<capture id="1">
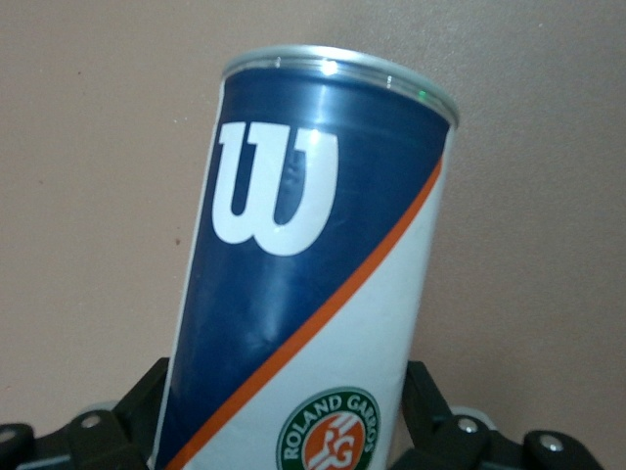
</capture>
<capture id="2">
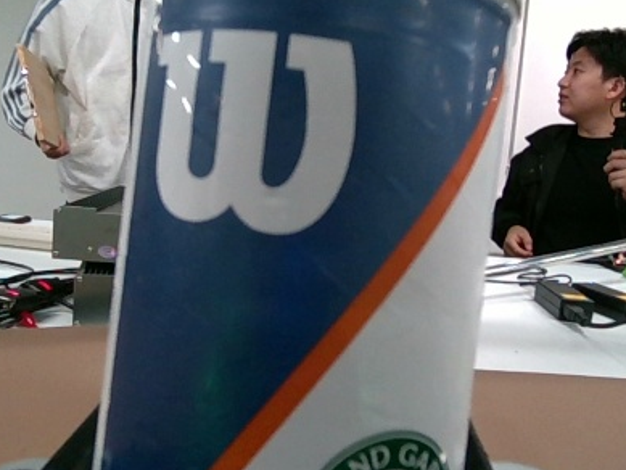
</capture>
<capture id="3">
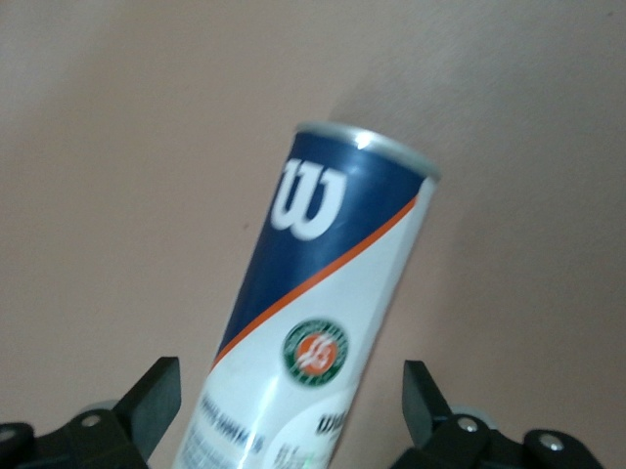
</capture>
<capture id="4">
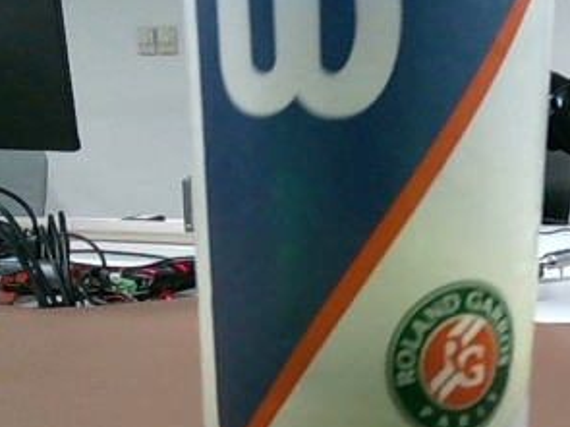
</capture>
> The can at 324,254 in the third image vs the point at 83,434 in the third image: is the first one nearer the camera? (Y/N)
N
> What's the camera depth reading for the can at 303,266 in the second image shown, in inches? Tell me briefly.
The can at 303,266 in the second image shown sits about 3.7 inches away.
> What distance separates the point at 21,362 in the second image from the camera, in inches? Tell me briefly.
19.6 inches from the camera.
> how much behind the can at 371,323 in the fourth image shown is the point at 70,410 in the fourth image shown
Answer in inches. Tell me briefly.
Around 12.0 inches deeper.
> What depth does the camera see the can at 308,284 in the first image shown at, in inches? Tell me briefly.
It's 3.6 inches away.
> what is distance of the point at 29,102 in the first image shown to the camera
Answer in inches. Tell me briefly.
Looks like 7.5 inches.
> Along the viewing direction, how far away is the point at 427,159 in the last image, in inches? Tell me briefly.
Somewhere near 4.9 inches.
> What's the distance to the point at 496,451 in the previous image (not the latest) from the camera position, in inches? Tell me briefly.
It's roughly 3.9 inches from the lens.
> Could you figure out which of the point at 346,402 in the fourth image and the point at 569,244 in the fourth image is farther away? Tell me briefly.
I'd go with the point at 569,244 in the fourth image.
